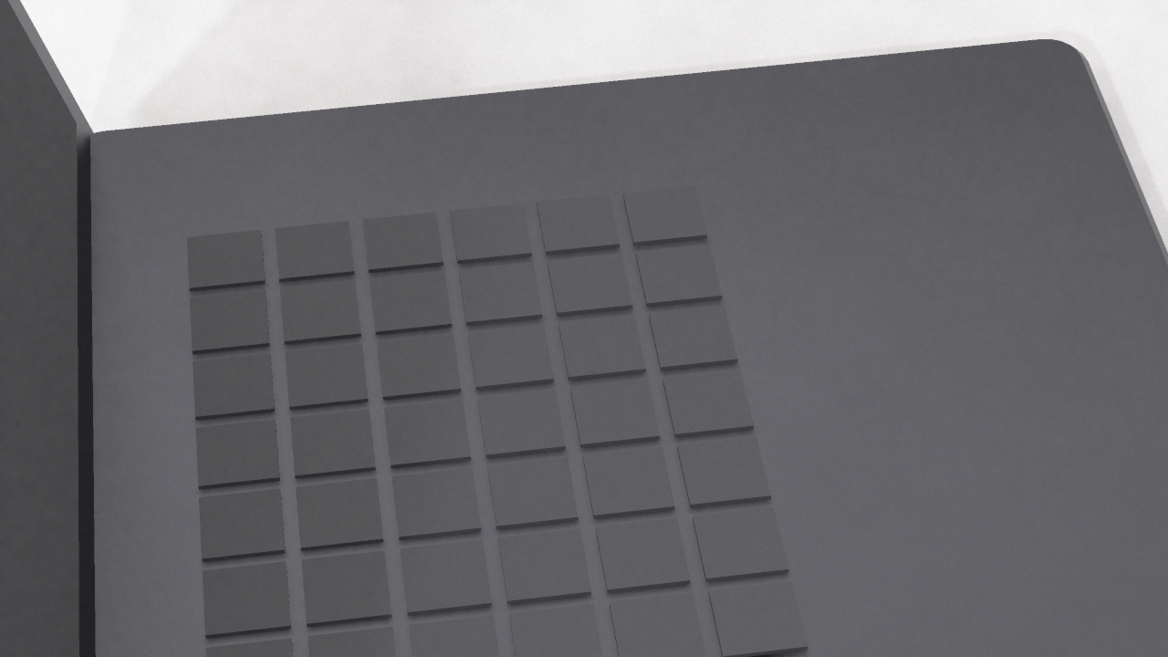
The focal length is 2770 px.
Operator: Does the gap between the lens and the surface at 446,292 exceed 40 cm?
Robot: Yes
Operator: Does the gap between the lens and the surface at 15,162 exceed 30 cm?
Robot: Yes
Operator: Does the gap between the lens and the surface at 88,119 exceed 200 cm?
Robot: No
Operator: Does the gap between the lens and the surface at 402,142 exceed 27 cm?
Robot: Yes
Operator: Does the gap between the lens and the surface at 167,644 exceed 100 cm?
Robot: No
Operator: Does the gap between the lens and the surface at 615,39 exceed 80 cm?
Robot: No
